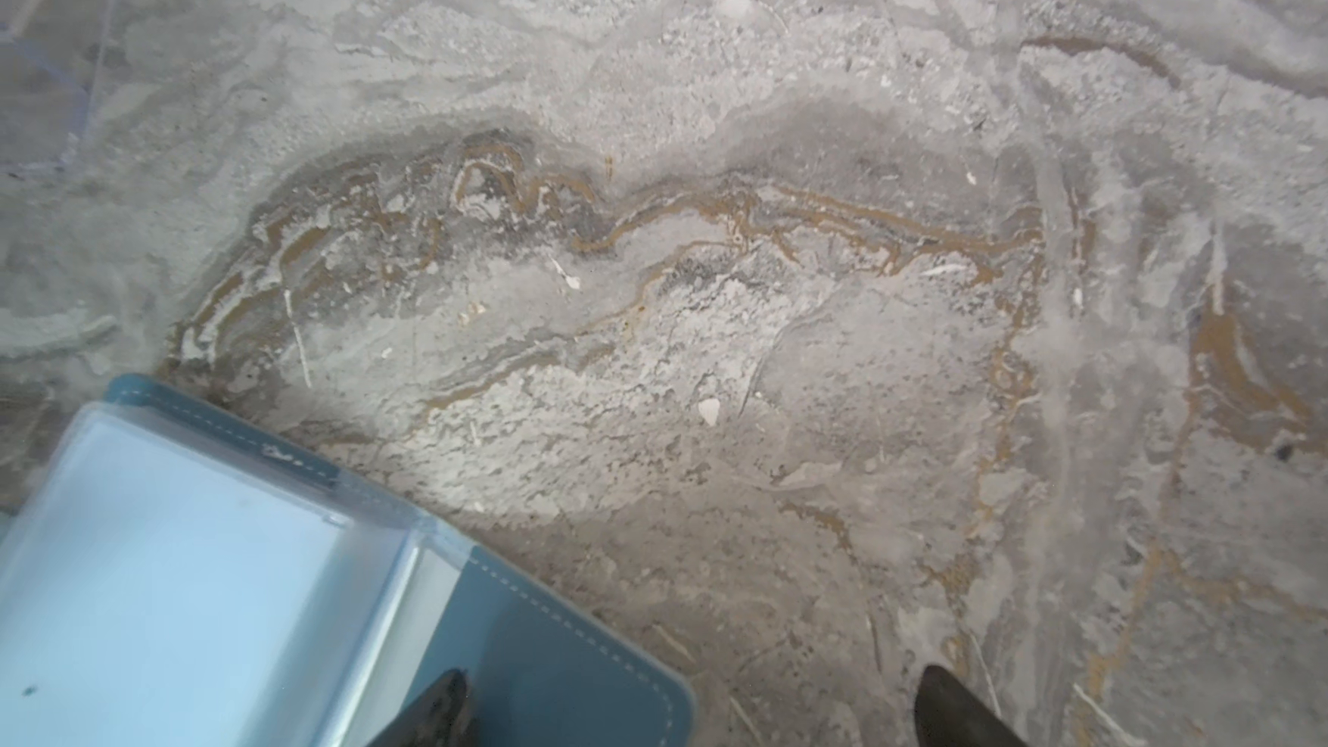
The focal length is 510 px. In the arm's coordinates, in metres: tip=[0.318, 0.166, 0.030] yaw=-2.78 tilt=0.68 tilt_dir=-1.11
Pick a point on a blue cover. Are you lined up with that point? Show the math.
Blue cover: at (566, 709)
Spot straight below the gripper: (692, 668)
Error right in the image ≈ -0.022 m
Error up in the image ≈ -0.002 m
Image right, in the arm's axes = (cos(yaw), sin(yaw)) = (cos(-2.78), sin(-2.78)) = (-0.935, -0.354)
Image up, in the arm's axes = (-sin(yaw), cos(yaw)) = (0.354, -0.935)
Move = error right × image right + error up × image up = -0.022 × (-0.935, -0.354) + (-0.002) × (0.354, -0.935) = (0.020, 0.010) m
New position = tip + move = (0.318, 0.166) + (0.020, 0.010) = (0.338, 0.176) m
Length of the move = √(0.020² + 0.010²) = 0.022 m
Lined up (within 0.02 m)? 0.022 ≥ 0.02, so no
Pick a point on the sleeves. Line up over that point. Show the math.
Sleeves: at (157, 590)
Spot straight below the gripper: (692, 668)
Error right in the image ≈ -0.117 m
Error up in the image ≈ 0.015 m
Image right, in the arm's axes = (cos(yaw), sin(yaw)) = (cos(-2.78), sin(-2.78)) = (-0.935, -0.354)
Image up, in the arm's axes = (-sin(yaw), cos(yaw)) = (0.354, -0.935)
Move = error right × image right + error up × image up = -0.117 × (-0.935, -0.354) + 0.015 × (0.354, -0.935) = (0.115, 0.027) m
New position = tip + move = (0.318, 0.166) + (0.115, 0.027) = (0.433, 0.193) m
Length of the move = √(0.115² + 0.027²) = 0.118 m
Lined up already (within 0.02 m)? 0.118 ≥ 0.02, so no
